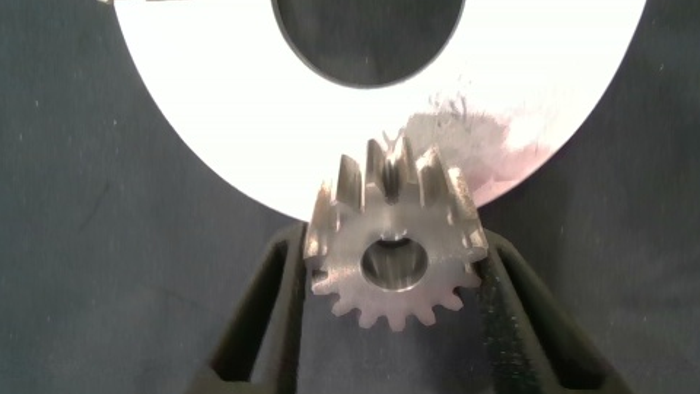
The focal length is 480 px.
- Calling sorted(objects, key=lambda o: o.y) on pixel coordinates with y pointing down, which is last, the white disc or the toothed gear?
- The toothed gear
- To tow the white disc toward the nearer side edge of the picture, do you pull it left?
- No
